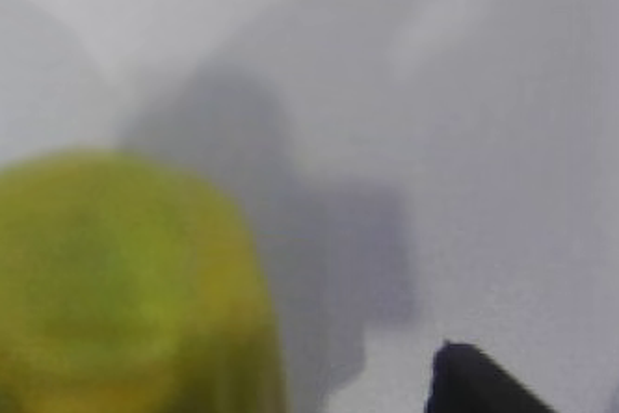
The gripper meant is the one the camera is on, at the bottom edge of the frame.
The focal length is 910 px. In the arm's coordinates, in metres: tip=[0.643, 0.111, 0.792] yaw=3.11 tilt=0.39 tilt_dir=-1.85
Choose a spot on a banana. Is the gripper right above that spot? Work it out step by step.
Banana: pixel (123, 387)
Spot straight below the gripper: (214, 411)
Offset right in the image ≈ -0.012 m
Offset up in the image ≈ 0.008 m
Image right, in the arm's axes = (cos(yaw), sin(yaw)) = (cos(3.11), sin(3.11)) = (-1.000, 0.032)
Image up, in the arm's axes = (-sin(yaw), cos(yaw)) = (-0.032, -1.000)
Move = offset right * image right + offset up * image up = -0.012 * (-1.000, 0.032) + 0.008 * (-0.032, -1.000) = (0.012, -0.008) m
Goal = tip + move = (0.643, 0.111) + (0.012, -0.008) = (0.655, 0.103) m
Distance to move = sqrt(0.012^2 + (-0.008)^2) = 0.014 m
Lined up (within 0.02 m)? 0.014 < 0.02, so yes
